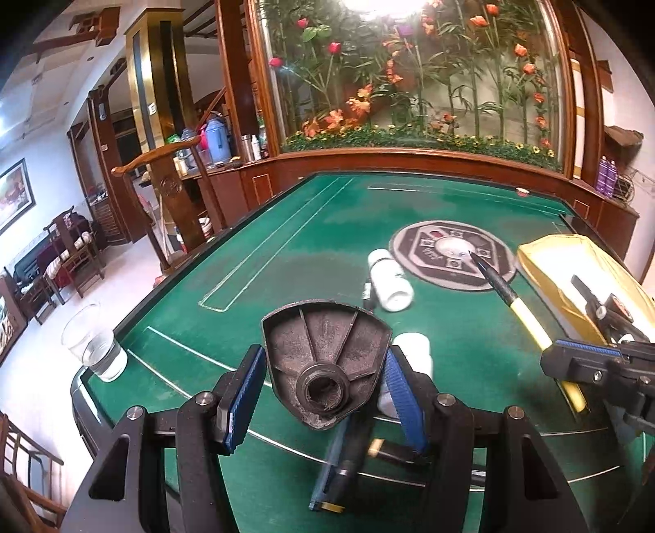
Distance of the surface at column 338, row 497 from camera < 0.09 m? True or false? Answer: False
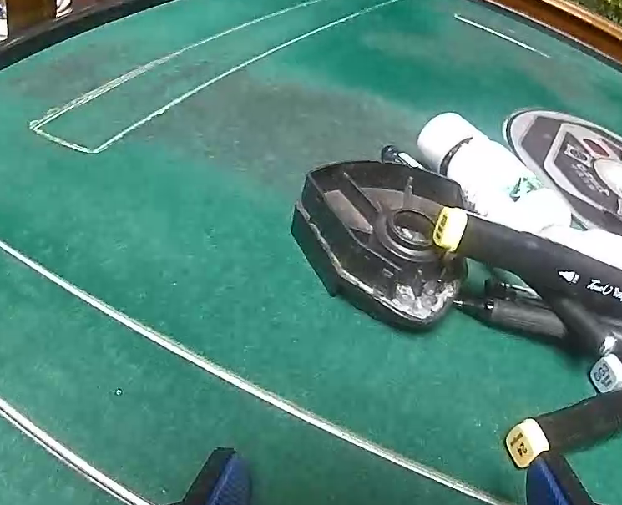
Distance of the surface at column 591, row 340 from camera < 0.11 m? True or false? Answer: False
